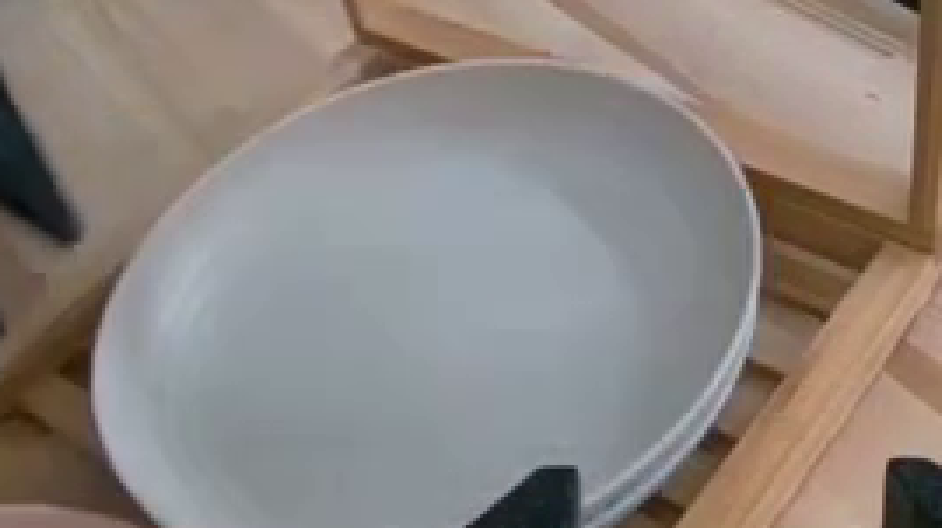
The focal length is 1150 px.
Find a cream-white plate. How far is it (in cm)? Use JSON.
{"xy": [432, 309], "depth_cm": 36.8}
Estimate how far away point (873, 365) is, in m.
0.327
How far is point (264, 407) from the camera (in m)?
0.348
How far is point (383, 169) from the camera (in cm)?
39.7
